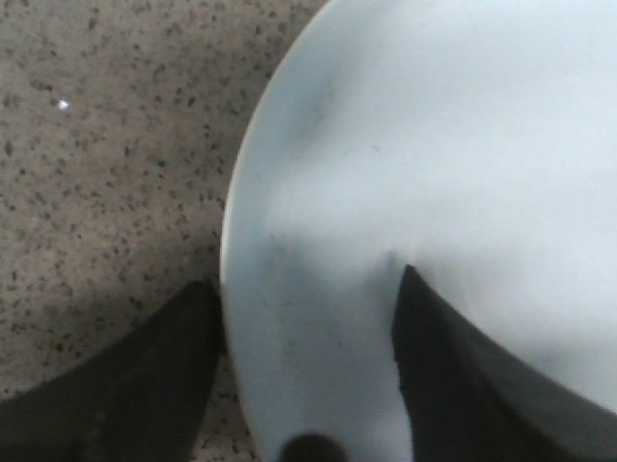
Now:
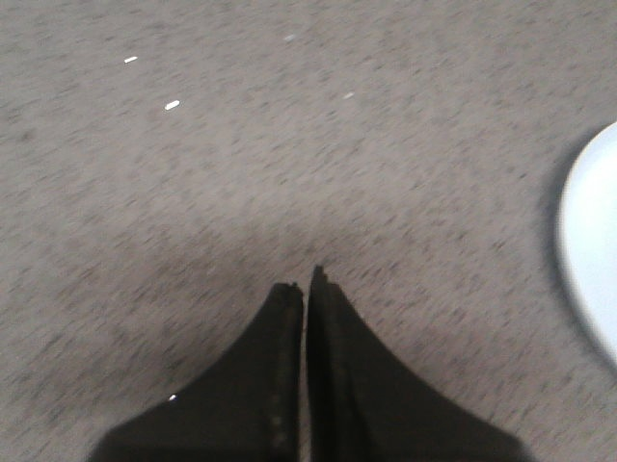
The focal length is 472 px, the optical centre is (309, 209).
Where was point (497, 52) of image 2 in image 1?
out of view
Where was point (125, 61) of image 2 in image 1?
out of view
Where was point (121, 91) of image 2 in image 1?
out of view
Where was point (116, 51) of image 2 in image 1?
out of view
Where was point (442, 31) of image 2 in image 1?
out of view
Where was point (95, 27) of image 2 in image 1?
out of view
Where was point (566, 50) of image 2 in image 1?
out of view
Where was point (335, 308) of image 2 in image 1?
on the gripper
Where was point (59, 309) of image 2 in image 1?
out of view
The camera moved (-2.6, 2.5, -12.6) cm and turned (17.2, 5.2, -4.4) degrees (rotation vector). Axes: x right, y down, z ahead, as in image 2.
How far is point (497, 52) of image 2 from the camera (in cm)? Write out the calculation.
In image 1: out of view, so can't triangulate
Depth by eye: about 30.1 cm
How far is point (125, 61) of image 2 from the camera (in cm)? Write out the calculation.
In image 1: out of view, so can't triangulate
Depth by eye: about 27.3 cm
